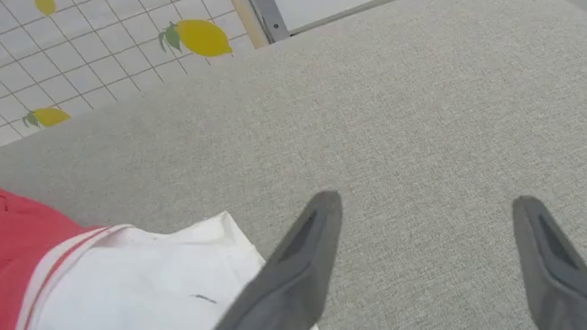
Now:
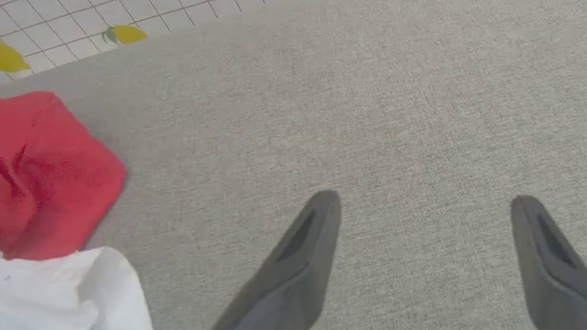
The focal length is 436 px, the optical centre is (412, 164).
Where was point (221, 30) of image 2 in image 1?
[121, 111]
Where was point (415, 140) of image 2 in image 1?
[284, 192]
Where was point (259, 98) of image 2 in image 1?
[150, 170]
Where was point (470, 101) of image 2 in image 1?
[333, 152]
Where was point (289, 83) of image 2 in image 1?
[179, 154]
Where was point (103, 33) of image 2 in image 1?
[24, 118]
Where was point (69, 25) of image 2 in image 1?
out of view
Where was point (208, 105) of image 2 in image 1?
[104, 182]
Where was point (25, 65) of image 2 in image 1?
out of view
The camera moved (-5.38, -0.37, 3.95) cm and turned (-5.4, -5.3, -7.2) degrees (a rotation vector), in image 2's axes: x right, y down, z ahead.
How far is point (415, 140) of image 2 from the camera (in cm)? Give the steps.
In image 1: (284, 192)
Lens distortion: small
Corrected for the turn = (284, 192) rotated by (5.4, 5.3, 7.2) degrees = (327, 137)
Parallax in x = 327 - 415 = -88 px
Pixels from centre = 327 - 412 = -85 px
Depth = (focal length × move right - pixels from centre × move ahead) / parallax = (436 × (-5.38) - (-85) × 3.95) / (-88) = (-2345.68 - (-335.75)) / (-88) = -2009.93 / (-88) = 22.8 cm
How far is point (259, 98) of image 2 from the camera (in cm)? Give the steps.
In image 1: (150, 170)
Lens distortion: small
Corrected for the turn = (150, 170) rotated by (5.4, 5.3, 7.2) degrees = (204, 101)
Parallax in x = 204 - 259 = -55 px
Pixels from centre = 204 - 412 = -208 px
Depth = (focal length × move right - pixels from centre × move ahead) / parallax = (436 × (-5.38) - (-208) × 3.95) / (-55) = (-2345.68 - (-821.6)) / (-55) = -1524.08 / (-55) = 27.7 cm
